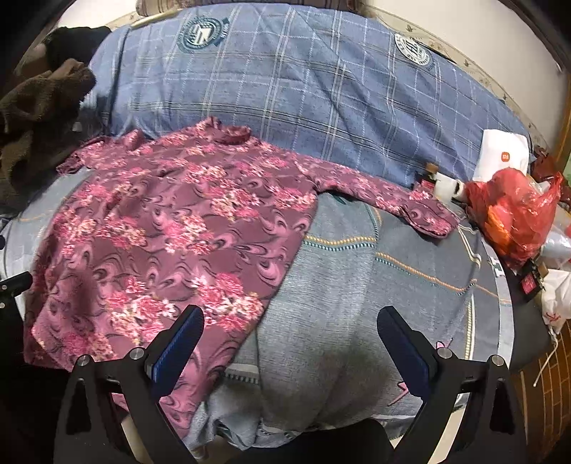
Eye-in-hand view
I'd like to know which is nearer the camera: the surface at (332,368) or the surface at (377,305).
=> The surface at (332,368).
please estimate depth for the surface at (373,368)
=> Roughly 14.8 centimeters.
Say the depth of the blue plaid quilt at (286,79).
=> Roughly 38.1 centimeters.
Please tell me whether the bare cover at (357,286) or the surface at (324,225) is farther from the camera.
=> The surface at (324,225).
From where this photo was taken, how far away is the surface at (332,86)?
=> Roughly 38.2 centimeters.
